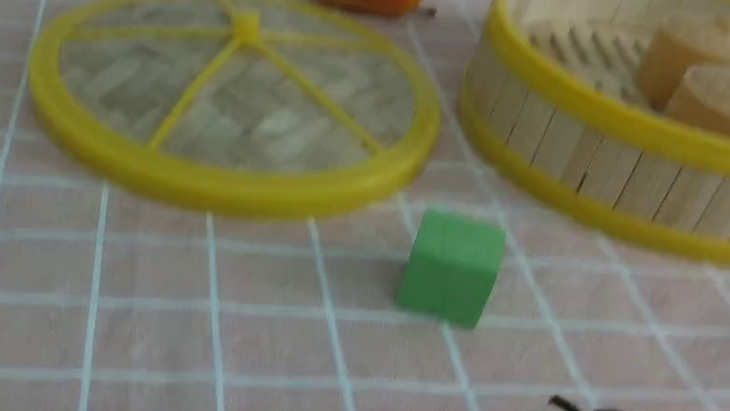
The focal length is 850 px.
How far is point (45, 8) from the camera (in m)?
0.526
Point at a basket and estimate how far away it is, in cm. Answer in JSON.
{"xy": [710, 197], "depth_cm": 39.4}
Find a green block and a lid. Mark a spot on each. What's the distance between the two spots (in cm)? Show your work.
Green block: at (458, 249), depth ~ 34.4 cm
Lid: at (226, 98), depth ~ 41.9 cm
Difference in the image plane ~ 12.1 cm
Depth difference = 41.9 - 34.4 = 7.5 cm
Distance = sqrt(difference in the image plane**2 + depth difference**2) = sqrt(12.1**2 + 7.5**2) = 14.2 cm
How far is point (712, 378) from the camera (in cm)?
35.4
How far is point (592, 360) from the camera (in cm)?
35.3
